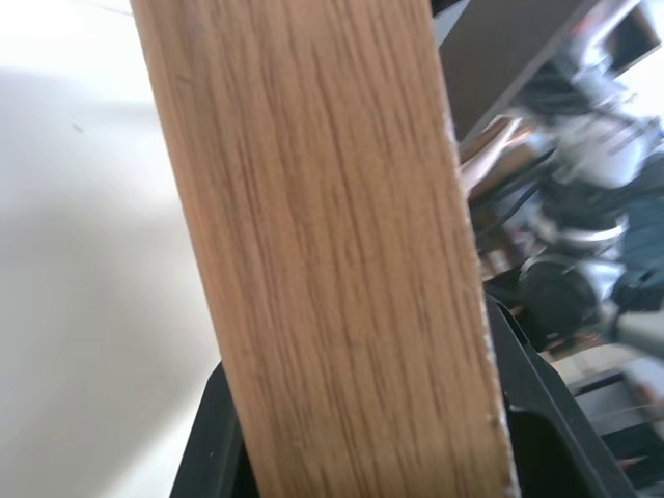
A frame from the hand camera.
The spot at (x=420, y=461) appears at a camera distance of 57 mm.
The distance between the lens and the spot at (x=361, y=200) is 56 mm.
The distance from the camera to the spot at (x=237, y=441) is 61 mm.
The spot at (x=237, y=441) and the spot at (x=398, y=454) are 24 mm apart.
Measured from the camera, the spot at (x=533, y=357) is 70 mm away.
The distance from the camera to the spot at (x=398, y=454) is 57 mm.
